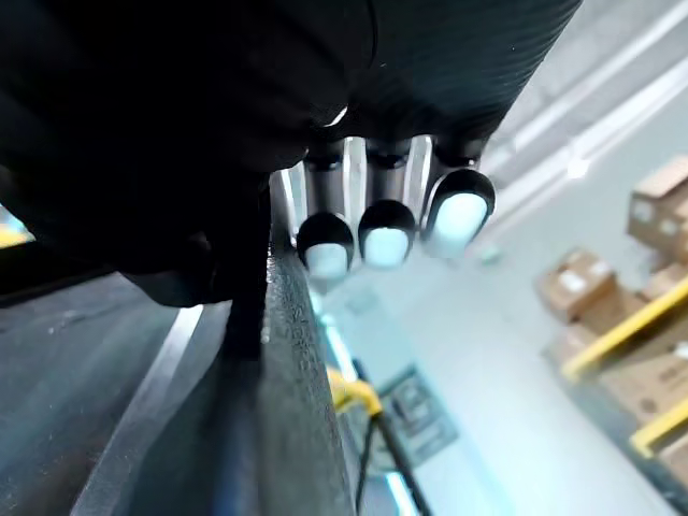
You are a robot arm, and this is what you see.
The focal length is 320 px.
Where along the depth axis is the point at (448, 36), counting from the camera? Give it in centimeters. ~6.5 centimeters
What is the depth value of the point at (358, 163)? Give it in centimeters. ~13.8 centimeters
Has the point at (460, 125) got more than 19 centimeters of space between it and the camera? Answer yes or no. No
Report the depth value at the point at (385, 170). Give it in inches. ~4.7 inches
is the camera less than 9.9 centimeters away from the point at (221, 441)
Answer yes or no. Yes
